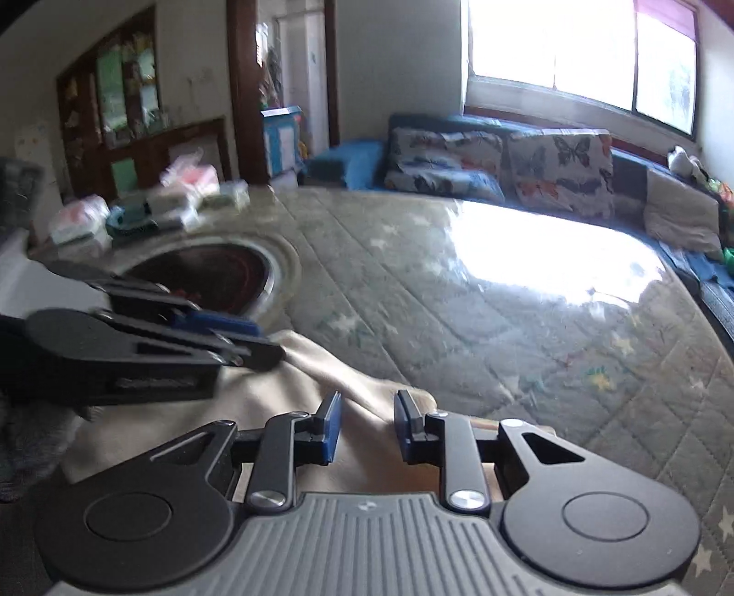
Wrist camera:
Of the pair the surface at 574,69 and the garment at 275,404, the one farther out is the surface at 574,69.
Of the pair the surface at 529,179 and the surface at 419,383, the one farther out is the surface at 529,179.
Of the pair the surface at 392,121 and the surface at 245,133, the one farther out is the surface at 245,133.
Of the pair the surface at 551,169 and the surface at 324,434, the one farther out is the surface at 551,169.
